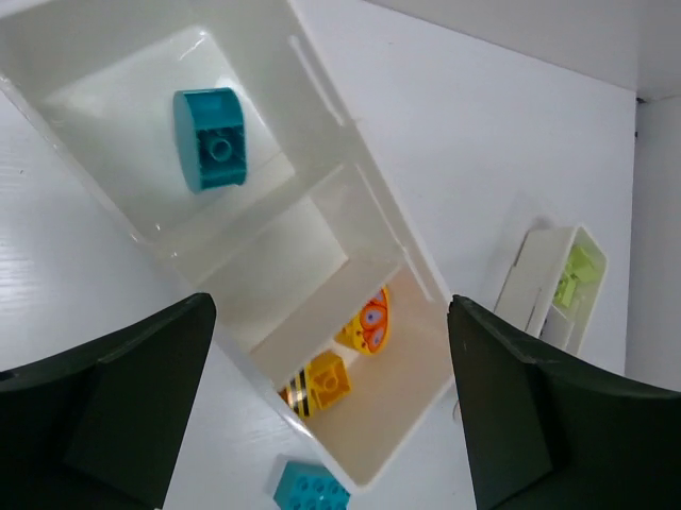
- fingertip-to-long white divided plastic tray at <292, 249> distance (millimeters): 189
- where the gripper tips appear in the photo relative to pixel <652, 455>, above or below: above
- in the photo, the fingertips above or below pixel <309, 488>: above
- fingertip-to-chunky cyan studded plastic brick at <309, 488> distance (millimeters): 252
